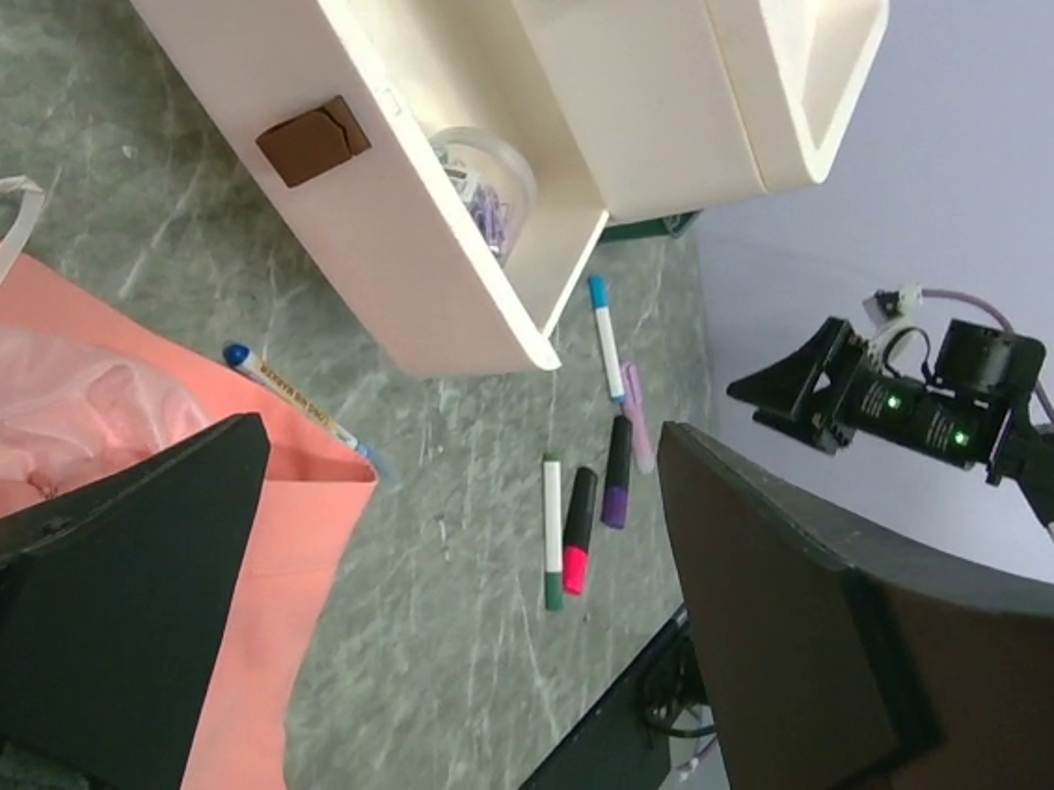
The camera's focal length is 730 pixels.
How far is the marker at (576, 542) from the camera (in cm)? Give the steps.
True size ≈ 10.6 cm
Opposite edges: (570, 592), (586, 469)
Size in the image = √((586 − 570)² + (592 − 469)²) = 124 px
Distance = focal length × true size / size in the image = 730 × 10.6 / 124 = 62.4 cm
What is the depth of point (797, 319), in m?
0.93
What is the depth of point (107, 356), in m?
0.28
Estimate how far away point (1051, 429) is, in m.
0.57
